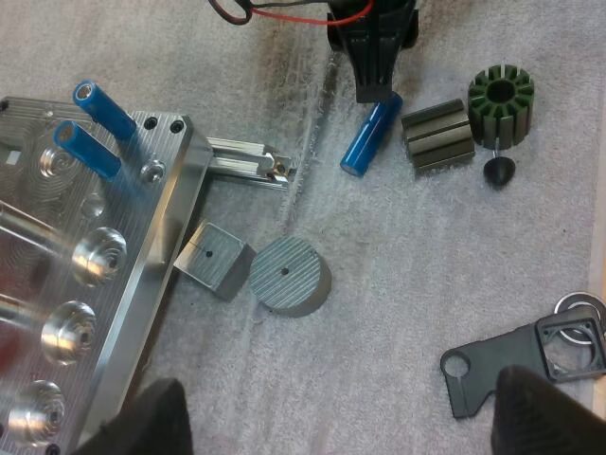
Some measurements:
### The small black cone at column 499, row 171 and the grey square block at column 213, row 259: distance? In cm, please. A rough figure will do.
20 centimetres

